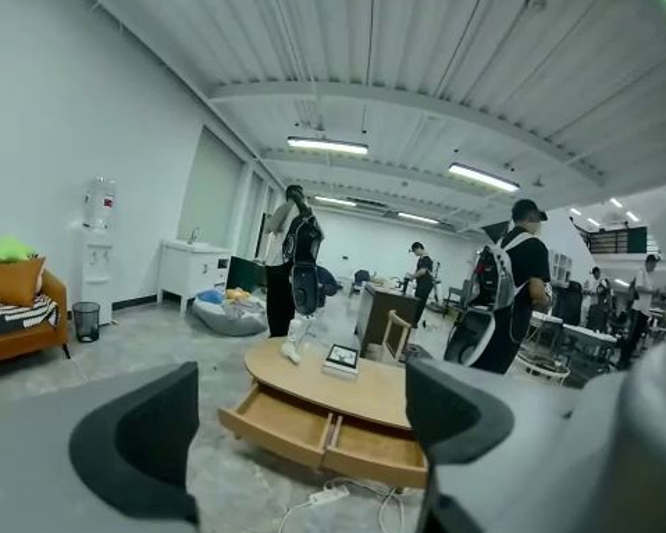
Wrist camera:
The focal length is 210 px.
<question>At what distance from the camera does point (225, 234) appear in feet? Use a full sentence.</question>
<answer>The depth of point (225, 234) is 12.6 ft.</answer>
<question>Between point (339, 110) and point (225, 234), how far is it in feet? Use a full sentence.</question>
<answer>Point (339, 110) lies at a distance from point (225, 234) of about 9.9 ft.</answer>
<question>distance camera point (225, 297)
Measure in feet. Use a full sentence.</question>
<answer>Measured from the camera, point (225, 297) is 7.9 ft away.</answer>
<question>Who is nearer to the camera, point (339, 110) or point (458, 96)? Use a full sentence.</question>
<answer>Of point (339, 110) and point (458, 96), the shallower in depth is point (458, 96).</answer>
